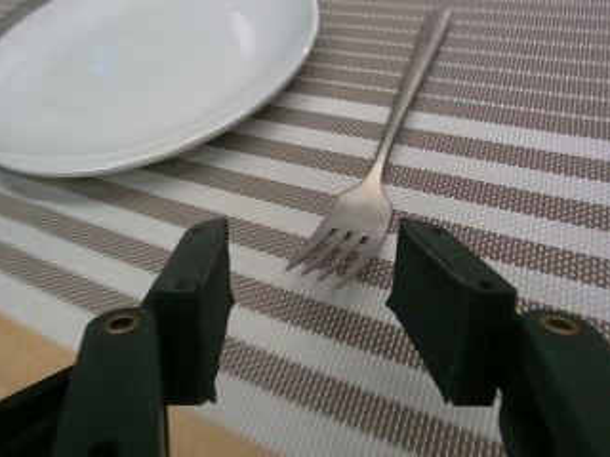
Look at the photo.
> Which is nearer to us in this shot, point (x=199, y=75) or the fork at (x=374, y=179)?
The fork at (x=374, y=179)
> Which is nearer to us in this shot, point (x=323, y=381) or point (x=151, y=168)?
Point (x=323, y=381)
> Which is nearer to us in this shot, point (x=128, y=223) or point (x=260, y=404)?
Point (x=260, y=404)
> Which is nearer to us in this shot, point (x=540, y=351) or point (x=258, y=149)?
Point (x=540, y=351)
> please estimate depth for the striped placemat at (x=542, y=151)
(Unit: cm) Roughly is fine.
17 centimeters
> Straight-line distance, the fork at (x=374, y=179) to the striped placemat at (x=542, y=151)? (Unit: cm) Roughly is fine.
7 centimeters
